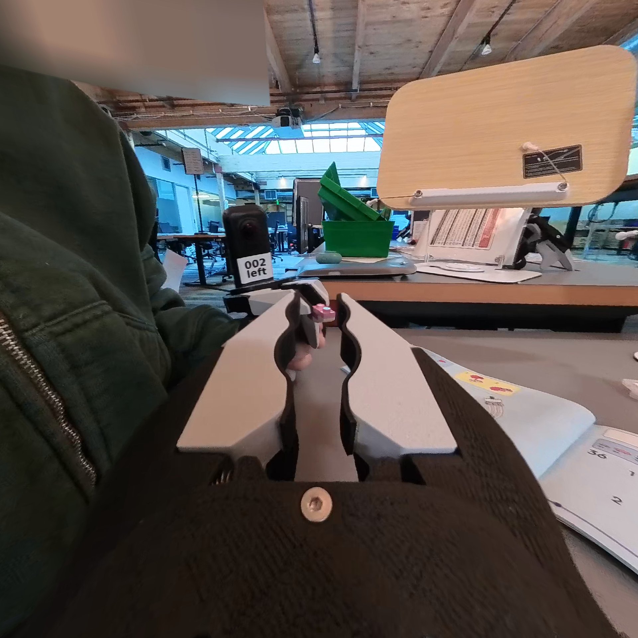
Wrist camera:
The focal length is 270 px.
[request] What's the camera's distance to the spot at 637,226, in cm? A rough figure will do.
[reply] 316
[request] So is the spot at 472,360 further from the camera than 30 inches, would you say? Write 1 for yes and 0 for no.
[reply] 0
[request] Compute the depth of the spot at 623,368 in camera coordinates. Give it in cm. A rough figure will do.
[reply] 32
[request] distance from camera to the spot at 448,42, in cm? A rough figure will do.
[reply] 354
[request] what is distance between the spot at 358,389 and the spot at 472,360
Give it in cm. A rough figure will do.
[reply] 32
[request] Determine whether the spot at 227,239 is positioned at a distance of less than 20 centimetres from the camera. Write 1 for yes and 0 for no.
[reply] 0
